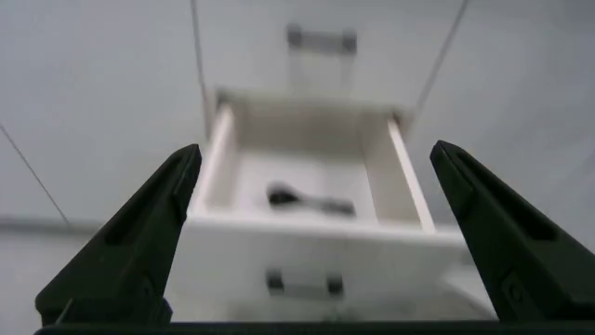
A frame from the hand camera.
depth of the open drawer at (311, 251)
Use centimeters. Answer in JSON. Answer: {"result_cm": 35}
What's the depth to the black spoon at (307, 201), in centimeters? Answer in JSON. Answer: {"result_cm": 60}
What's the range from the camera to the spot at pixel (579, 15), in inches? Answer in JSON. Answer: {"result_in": 17}
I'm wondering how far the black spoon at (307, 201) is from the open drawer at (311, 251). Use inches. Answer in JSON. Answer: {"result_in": 10}
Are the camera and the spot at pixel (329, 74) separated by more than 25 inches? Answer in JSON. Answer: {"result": false}
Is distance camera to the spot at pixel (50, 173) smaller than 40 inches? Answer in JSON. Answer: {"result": true}
